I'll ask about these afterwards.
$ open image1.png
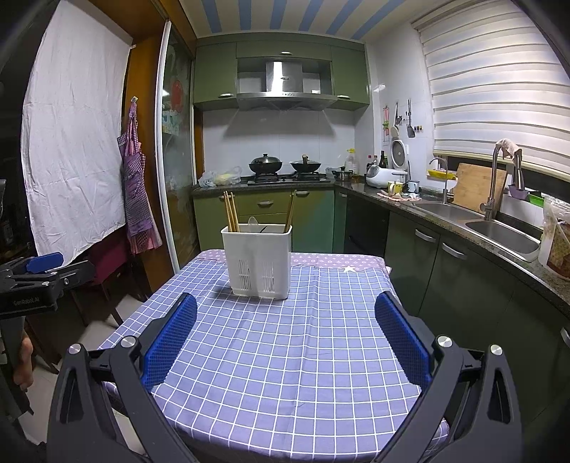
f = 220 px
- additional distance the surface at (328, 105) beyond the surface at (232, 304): 145 centimetres.
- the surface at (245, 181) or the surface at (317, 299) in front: The surface at (317, 299).
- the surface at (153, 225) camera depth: 128 centimetres.
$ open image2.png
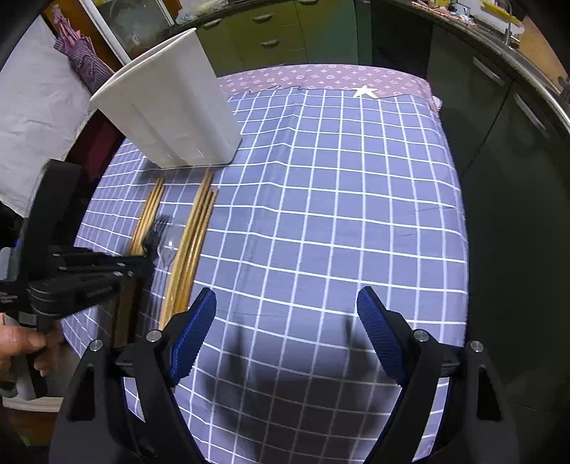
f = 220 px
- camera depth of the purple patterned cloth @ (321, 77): 28 centimetres.
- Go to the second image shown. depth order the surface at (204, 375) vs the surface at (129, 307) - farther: The surface at (129, 307).
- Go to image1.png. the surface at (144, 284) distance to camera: 153 centimetres.
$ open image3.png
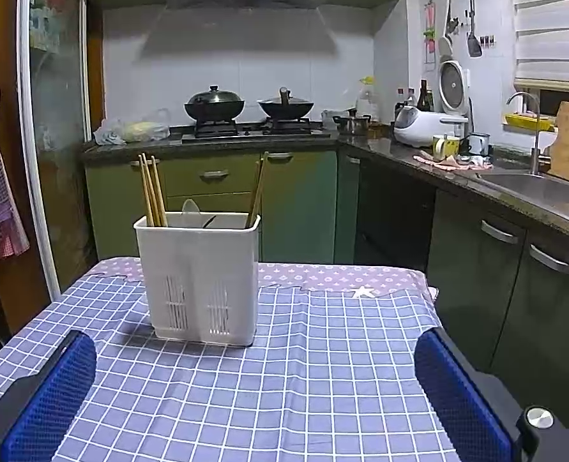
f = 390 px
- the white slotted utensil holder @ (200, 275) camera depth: 45 centimetres.
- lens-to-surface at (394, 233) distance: 145 centimetres.
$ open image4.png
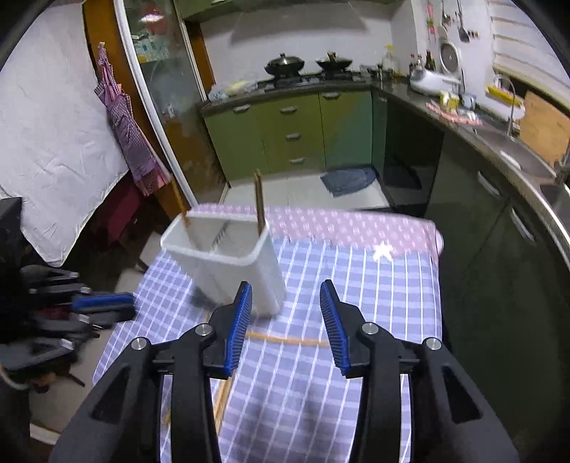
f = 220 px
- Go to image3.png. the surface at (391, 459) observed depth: 31 centimetres.
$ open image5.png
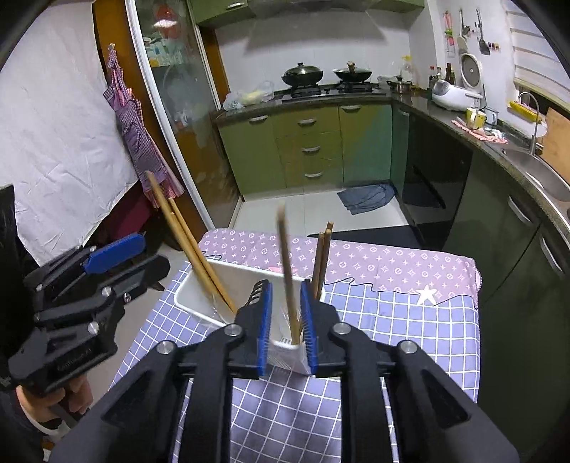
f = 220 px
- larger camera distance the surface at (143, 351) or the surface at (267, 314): The surface at (143, 351).
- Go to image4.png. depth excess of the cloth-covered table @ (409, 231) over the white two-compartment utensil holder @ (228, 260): 17 centimetres.
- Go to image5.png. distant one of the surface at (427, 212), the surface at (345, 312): The surface at (427, 212).
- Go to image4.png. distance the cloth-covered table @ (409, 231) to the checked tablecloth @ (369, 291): 16 centimetres.
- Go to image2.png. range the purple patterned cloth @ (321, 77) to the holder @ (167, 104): 25 centimetres.
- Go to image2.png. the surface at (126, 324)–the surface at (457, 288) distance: 35 centimetres.
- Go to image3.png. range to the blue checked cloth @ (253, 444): 33 centimetres.
